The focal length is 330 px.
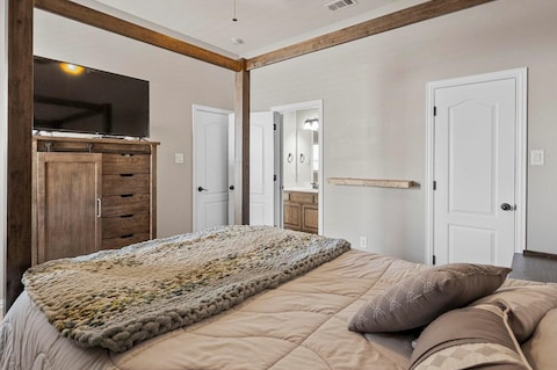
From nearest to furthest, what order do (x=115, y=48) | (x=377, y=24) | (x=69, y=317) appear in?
1. (x=69, y=317)
2. (x=377, y=24)
3. (x=115, y=48)

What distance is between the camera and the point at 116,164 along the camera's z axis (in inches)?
123

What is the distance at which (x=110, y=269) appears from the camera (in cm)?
151

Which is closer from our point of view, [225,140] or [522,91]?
[522,91]

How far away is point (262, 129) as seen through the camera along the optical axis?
4649 millimetres

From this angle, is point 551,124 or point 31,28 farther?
point 551,124

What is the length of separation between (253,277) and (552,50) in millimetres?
3064

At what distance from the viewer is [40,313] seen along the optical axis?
3.72 feet

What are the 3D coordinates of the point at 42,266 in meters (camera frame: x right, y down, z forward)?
(-1.17, 0.40, 1.57)

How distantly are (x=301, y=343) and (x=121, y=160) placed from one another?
2.81 m

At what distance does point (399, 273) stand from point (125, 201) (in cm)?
266

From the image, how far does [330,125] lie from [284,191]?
1723mm

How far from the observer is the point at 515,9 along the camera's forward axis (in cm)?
290

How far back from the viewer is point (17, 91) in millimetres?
1609

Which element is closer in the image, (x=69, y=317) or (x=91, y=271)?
(x=69, y=317)

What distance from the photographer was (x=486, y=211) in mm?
3139

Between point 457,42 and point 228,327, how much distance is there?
3.37m

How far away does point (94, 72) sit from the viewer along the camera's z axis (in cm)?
316

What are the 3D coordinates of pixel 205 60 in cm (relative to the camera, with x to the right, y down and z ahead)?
(-65, -110, 280)

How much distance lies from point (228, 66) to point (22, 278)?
2250 millimetres

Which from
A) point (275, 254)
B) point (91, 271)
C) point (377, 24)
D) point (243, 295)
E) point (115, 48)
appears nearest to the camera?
point (243, 295)

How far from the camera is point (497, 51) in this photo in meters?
3.00

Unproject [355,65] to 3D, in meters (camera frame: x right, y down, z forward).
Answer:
(0.90, -1.42, 3.86)
